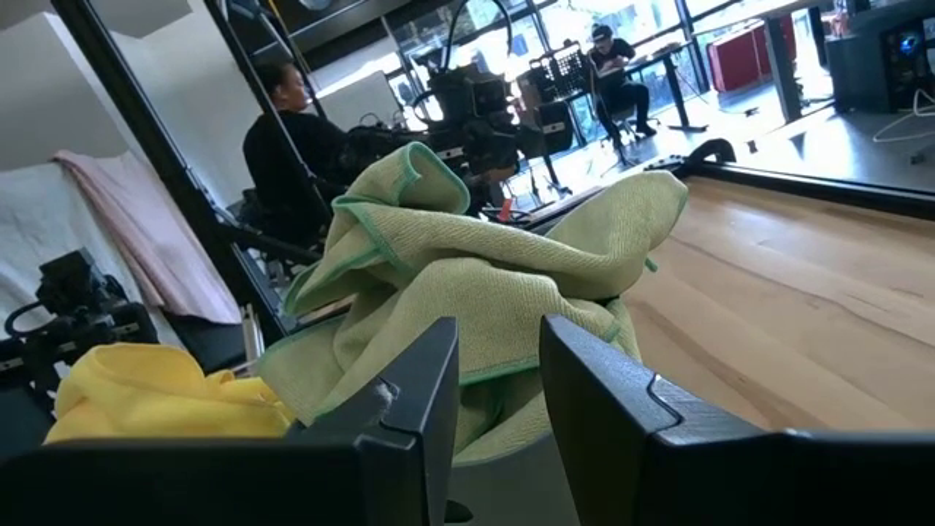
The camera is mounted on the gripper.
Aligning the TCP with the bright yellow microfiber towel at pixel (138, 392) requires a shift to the left.
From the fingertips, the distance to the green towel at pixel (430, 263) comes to 18.0 centimeters.
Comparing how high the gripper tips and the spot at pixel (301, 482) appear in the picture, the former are higher.
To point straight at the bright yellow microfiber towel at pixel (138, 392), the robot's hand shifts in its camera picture down.
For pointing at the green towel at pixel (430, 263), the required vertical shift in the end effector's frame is down.
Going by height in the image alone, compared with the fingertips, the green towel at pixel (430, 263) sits higher.
